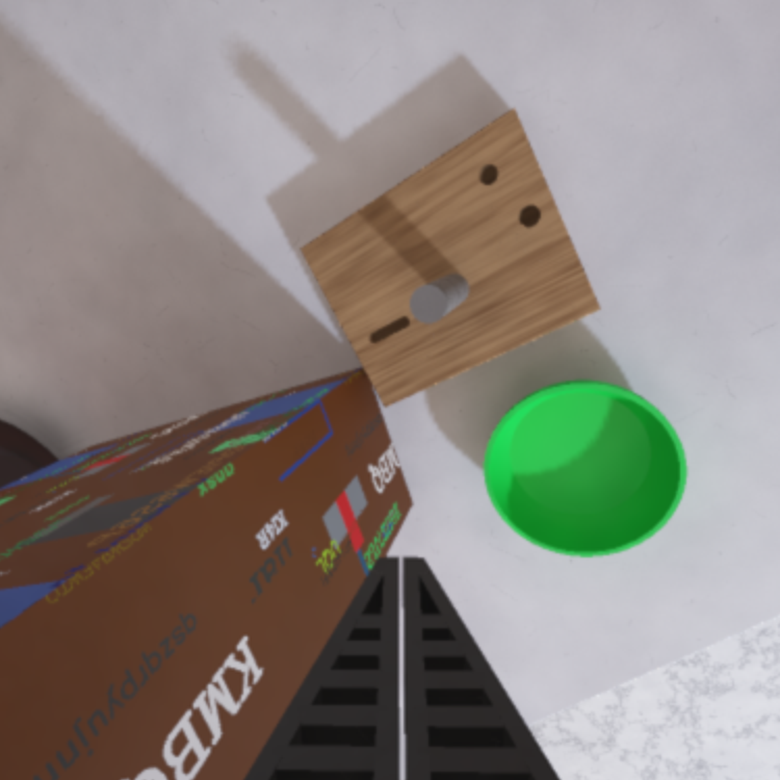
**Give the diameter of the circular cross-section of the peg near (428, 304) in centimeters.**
1.2

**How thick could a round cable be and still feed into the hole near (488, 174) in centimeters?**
0.7

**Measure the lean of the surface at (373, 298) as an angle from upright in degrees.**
90

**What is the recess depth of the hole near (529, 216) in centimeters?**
0.9

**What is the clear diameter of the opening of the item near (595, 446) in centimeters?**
7.2

